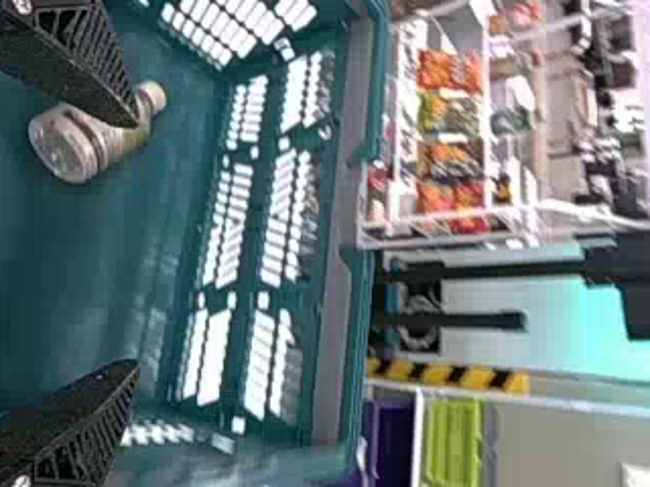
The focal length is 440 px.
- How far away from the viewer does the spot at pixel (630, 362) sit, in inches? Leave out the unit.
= 62.6
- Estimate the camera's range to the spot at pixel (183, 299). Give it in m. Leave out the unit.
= 0.505
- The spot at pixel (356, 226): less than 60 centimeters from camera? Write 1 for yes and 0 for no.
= 1
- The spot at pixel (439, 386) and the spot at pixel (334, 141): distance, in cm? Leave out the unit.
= 162.0
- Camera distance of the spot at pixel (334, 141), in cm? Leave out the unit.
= 43.3
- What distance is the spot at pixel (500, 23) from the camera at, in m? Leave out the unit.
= 1.218
